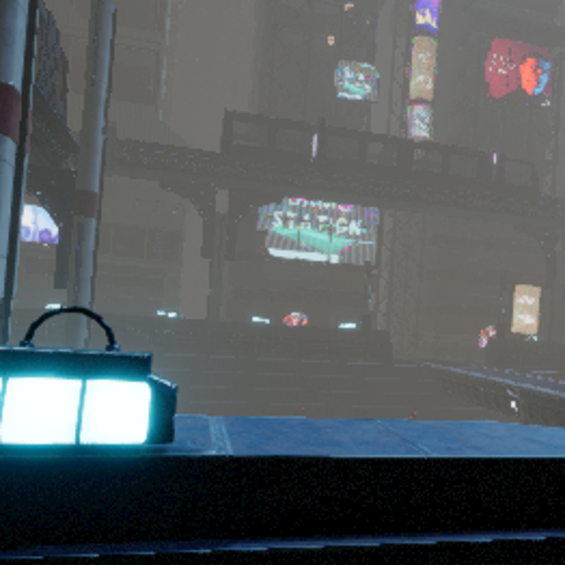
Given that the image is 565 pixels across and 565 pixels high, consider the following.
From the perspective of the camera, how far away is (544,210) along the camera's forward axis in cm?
4818

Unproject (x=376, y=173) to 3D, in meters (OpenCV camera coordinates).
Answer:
(6.52, -7.37, 46.65)

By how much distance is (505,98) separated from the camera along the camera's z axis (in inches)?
2240

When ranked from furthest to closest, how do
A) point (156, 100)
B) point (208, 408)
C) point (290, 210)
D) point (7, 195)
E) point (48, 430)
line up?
point (156, 100)
point (290, 210)
point (208, 408)
point (7, 195)
point (48, 430)

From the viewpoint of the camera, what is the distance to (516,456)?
3.26 meters

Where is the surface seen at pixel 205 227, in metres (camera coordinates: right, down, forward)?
(-4.74, -3.64, 48.34)

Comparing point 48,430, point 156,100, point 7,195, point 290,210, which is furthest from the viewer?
point 156,100

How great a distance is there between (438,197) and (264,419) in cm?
4492

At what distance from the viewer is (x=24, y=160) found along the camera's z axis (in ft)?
58.6

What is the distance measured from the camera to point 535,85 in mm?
57308

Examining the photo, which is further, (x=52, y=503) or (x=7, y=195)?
(x=7, y=195)

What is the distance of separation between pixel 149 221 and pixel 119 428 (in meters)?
57.2

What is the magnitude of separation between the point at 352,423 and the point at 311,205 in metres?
52.3

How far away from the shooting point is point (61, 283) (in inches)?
1213

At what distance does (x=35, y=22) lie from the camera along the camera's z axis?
17.3 m

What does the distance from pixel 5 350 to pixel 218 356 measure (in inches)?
1638

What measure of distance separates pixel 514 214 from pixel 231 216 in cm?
1995

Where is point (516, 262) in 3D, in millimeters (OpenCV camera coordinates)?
(20672, -1850, 58271)

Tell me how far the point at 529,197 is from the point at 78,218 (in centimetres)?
3171

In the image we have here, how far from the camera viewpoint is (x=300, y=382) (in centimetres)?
4480

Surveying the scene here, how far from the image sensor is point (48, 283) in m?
58.0

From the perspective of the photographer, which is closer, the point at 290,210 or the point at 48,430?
the point at 48,430

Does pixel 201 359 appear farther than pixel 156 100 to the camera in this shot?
No
